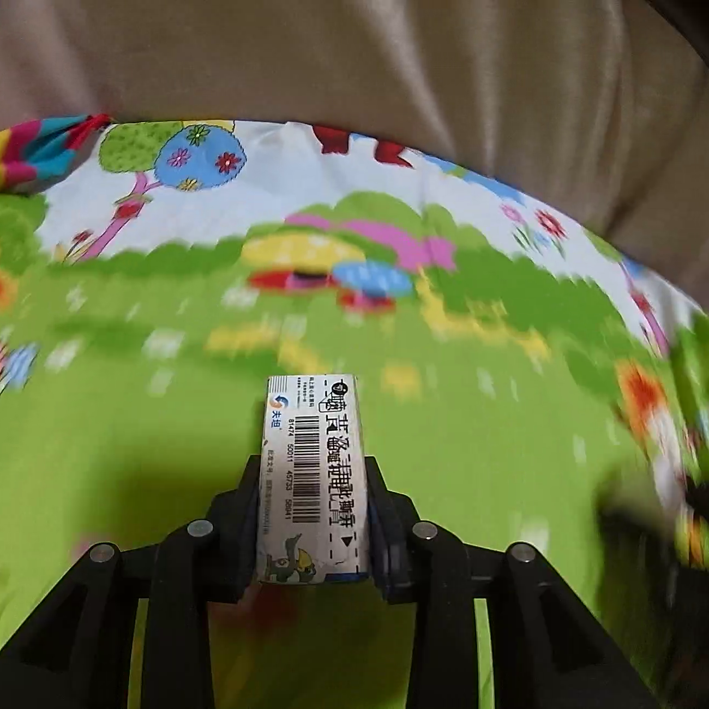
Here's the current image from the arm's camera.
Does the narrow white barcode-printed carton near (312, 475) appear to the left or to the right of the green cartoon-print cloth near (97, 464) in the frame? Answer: right
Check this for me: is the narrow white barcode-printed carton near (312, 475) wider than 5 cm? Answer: no
